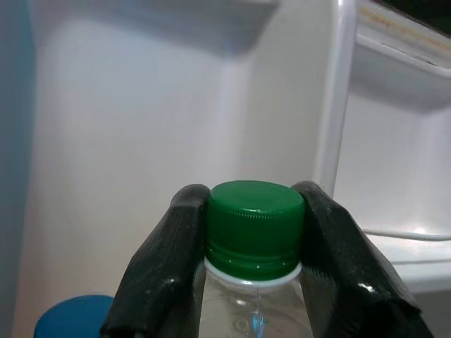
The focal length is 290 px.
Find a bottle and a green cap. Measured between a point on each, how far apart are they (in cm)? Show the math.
Bottle: pixel (266, 205), depth ≈ 7.2 cm
Green cap: pixel (254, 216), depth ≈ 6.9 cm
Difference across the image ≈ 0.4 cm
Depth difference = 7.2 − 6.9 = 0.3 cm
Distance = √(difference across the image² + depth difference²) = √(0.4² + 0.3²) = 0.5 cm
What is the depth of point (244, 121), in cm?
14.7
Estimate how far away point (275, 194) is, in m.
0.081
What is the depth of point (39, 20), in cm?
11.5
